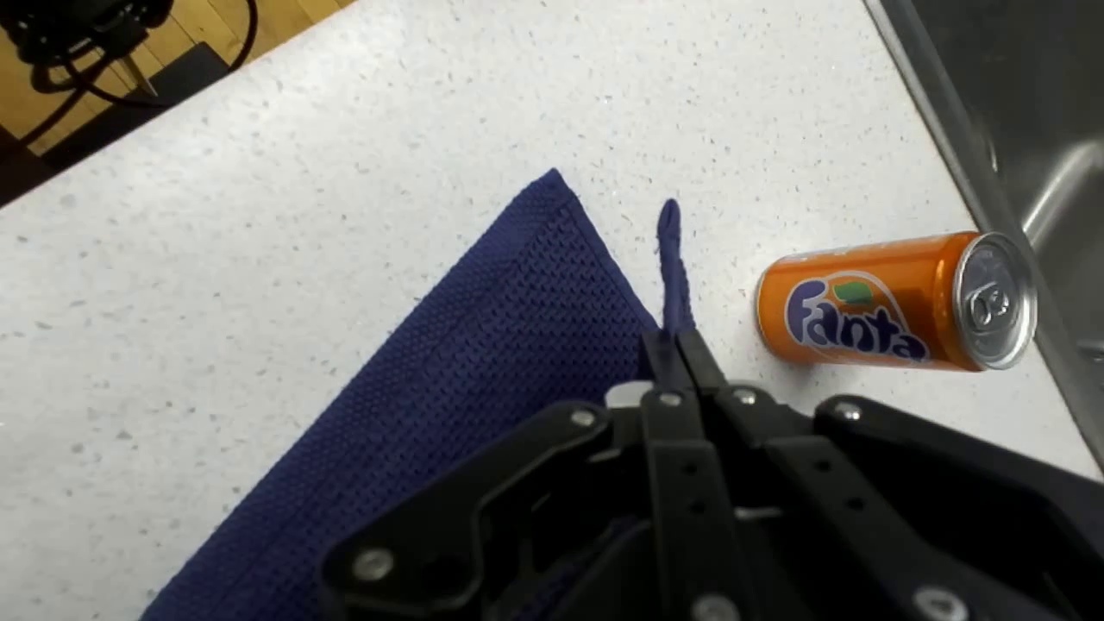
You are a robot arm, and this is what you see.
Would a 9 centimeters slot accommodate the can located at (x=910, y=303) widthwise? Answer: Yes.
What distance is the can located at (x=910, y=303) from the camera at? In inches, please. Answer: Approximately 9.8 inches.
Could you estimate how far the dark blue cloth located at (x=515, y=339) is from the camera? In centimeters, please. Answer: Approximately 26.1 centimeters.
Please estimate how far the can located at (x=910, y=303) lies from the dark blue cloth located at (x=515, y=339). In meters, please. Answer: Approximately 0.158 meters.
